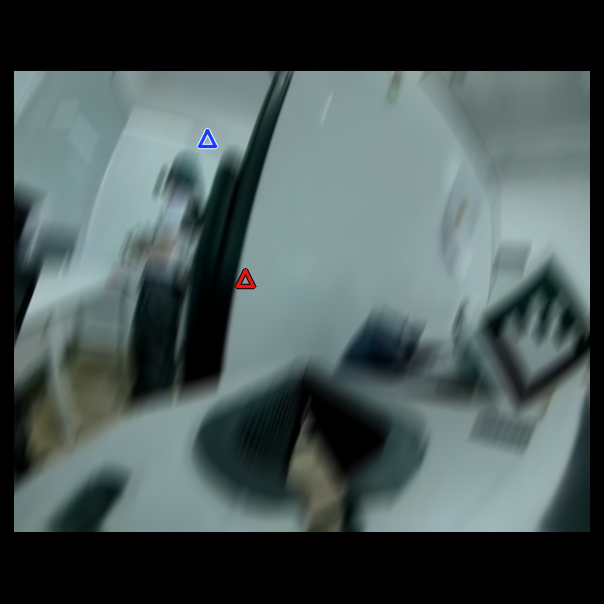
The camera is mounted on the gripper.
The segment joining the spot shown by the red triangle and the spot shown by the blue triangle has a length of 93.2 in.
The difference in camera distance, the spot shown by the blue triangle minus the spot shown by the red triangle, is 51.5 in.
